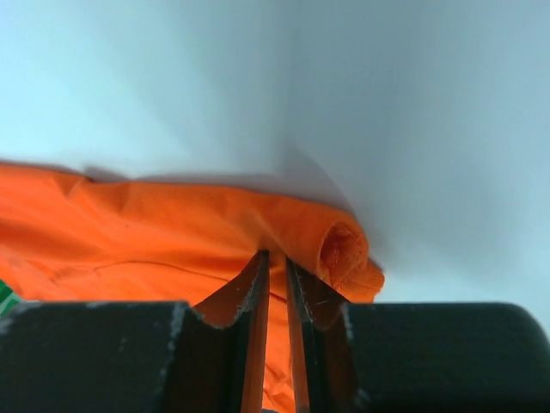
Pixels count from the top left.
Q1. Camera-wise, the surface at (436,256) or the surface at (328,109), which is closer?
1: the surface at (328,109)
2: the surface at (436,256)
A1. 1

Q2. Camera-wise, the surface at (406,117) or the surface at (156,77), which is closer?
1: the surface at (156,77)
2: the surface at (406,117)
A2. 2

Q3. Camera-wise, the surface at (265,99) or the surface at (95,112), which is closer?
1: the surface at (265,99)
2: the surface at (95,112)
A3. 1

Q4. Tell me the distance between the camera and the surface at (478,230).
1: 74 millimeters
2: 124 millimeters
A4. 2

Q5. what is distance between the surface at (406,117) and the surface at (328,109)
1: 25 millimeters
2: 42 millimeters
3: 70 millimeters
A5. 1

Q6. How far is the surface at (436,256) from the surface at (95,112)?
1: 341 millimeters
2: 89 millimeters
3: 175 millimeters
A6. 3

